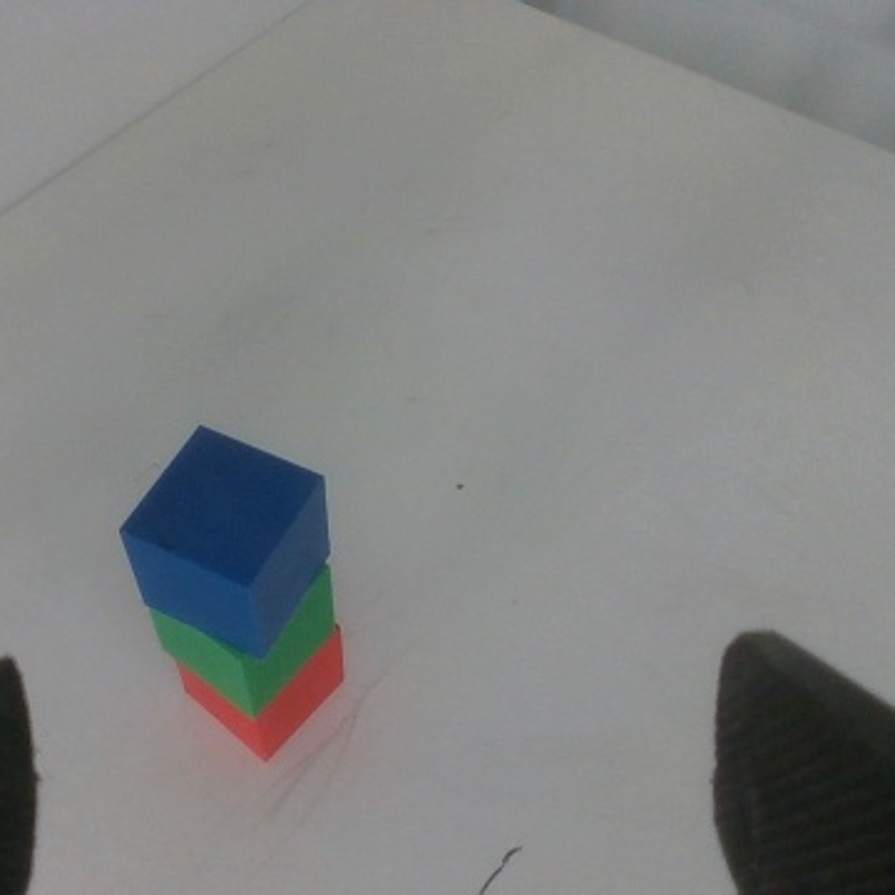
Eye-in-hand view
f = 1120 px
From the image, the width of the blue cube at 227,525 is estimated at 7 centimeters.
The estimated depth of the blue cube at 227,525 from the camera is 38 centimeters.
